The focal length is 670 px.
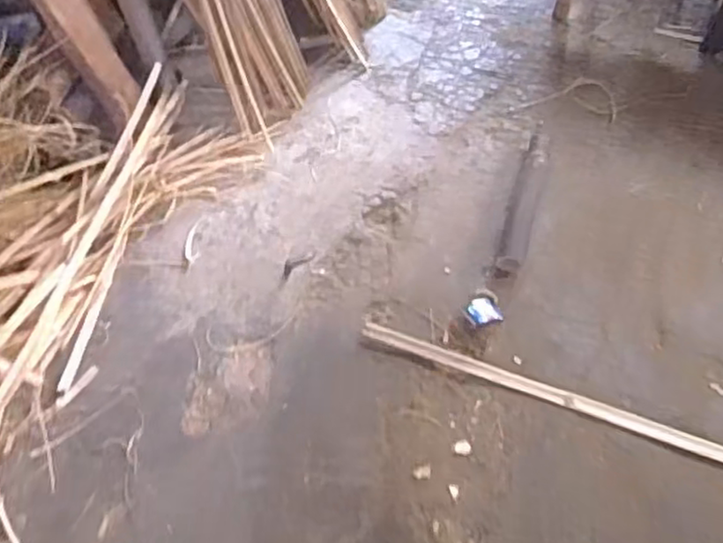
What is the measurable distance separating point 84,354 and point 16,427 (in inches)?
7.87

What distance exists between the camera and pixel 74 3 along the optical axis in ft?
5.59

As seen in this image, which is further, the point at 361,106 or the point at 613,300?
the point at 361,106

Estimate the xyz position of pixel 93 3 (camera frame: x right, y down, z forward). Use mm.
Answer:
(-717, -717, 1793)

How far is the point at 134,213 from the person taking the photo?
5.604 feet

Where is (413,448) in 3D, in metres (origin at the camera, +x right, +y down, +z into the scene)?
(0.109, 0.374, 1.420)

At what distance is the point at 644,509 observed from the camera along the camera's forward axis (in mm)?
1416

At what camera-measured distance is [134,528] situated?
1.29 m

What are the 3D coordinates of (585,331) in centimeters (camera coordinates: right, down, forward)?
(52.9, 14.0, 158.3)

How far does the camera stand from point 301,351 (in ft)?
5.07

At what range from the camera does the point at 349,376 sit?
1514 millimetres

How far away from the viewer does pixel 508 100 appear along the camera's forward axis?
209.5 centimetres

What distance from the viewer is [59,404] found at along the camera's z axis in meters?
1.43

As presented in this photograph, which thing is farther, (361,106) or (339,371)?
(361,106)

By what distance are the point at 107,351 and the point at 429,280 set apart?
2.538 ft

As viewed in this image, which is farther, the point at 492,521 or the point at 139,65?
the point at 139,65

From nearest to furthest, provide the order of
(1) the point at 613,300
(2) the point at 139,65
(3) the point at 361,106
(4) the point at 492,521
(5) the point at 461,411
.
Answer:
(4) the point at 492,521 < (5) the point at 461,411 < (1) the point at 613,300 < (2) the point at 139,65 < (3) the point at 361,106

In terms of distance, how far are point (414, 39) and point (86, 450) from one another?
64.10 inches

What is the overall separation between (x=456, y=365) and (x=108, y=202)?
949mm

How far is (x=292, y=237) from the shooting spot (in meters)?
1.75

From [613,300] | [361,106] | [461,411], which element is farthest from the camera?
[361,106]

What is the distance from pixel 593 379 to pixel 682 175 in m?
0.76

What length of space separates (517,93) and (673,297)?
804mm
